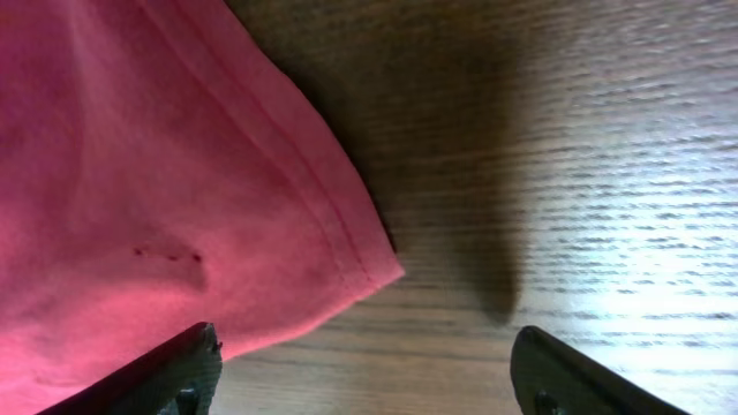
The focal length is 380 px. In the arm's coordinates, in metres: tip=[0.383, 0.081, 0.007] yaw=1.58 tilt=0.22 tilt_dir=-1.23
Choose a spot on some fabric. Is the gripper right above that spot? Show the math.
Fabric: pixel (188, 214)
Spot straight below the gripper: (377, 299)
Error right in the picture ≈ -0.048 m
Error up in the picture ≈ 0.027 m
Picture right, in the arm's axes = (cos(yaw), sin(yaw)) = (cos(1.58), sin(1.58)) = (-0.009, 1.000)
Picture up, in the arm's axes = (-sin(yaw), cos(yaw)) = (-1.000, -0.009)
Move = error right · picture right + error up · picture up = -0.048 · (-0.009, 1.000) + 0.027 · (-1.000, -0.009) = (-0.027, -0.048) m
Target = tip + move = (0.383, 0.081) + (-0.027, -0.048) = (0.356, 0.033) m
Distance to move = √((-0.027)² + (-0.048)²) = 0.055 m
Lined up (within 0.02 m)? 0.055 ≥ 0.02, so no
